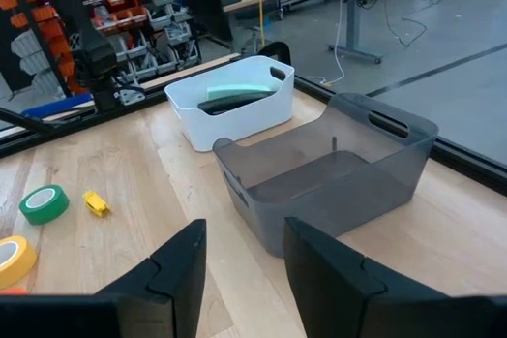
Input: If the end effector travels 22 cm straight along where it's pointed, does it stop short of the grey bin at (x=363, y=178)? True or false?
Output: false
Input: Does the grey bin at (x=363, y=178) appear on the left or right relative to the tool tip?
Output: My answer: right.
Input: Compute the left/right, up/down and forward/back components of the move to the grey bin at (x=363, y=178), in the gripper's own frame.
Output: Shift 12.5 cm to the right, 4.6 cm down and 16.7 cm forward.
